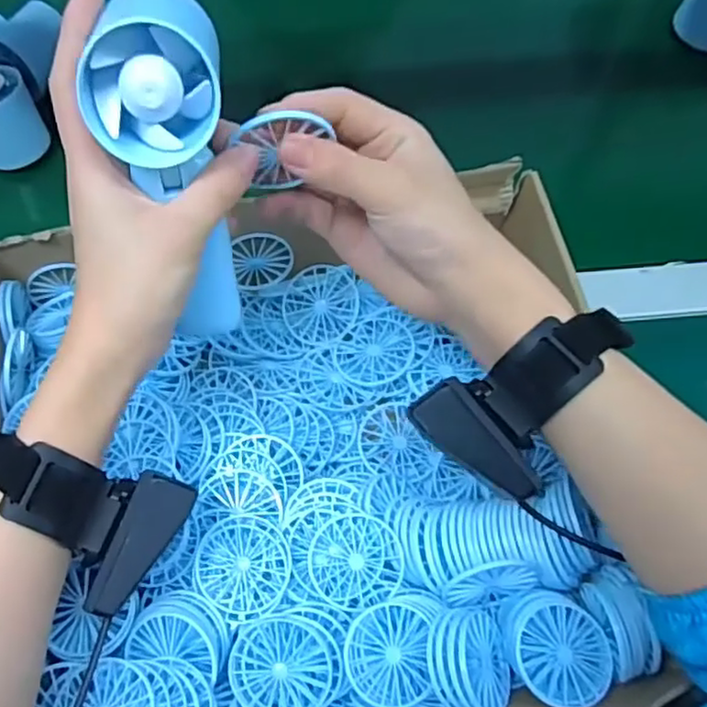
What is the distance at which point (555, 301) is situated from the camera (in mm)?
320

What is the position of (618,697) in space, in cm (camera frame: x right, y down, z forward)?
(13.2, 17.8, 33.8)

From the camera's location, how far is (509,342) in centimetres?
31.8

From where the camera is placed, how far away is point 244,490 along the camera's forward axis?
0.362m

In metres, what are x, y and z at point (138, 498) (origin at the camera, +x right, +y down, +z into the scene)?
(-0.100, 0.068, 0.286)

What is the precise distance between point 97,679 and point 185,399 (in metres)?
0.169

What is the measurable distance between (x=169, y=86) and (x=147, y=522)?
184 millimetres

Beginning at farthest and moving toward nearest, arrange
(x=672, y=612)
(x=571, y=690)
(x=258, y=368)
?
(x=258, y=368)
(x=571, y=690)
(x=672, y=612)

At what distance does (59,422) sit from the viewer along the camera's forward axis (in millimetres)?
266

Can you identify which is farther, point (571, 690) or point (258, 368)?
point (258, 368)

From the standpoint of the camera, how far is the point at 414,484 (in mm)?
390

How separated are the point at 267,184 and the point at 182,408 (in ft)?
0.465

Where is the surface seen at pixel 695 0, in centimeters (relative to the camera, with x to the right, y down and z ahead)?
(27.0, -28.1, 61.7)

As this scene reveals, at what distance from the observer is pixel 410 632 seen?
1.076 feet

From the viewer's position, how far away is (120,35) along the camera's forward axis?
248 millimetres

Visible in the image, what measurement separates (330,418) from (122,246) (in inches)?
7.05

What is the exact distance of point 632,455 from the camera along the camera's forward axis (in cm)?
29.8

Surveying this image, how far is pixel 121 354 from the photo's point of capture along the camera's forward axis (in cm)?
27.7

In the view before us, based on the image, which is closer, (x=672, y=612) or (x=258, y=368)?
(x=672, y=612)

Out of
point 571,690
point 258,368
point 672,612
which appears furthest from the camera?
point 258,368

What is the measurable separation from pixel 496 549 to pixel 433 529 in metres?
0.035
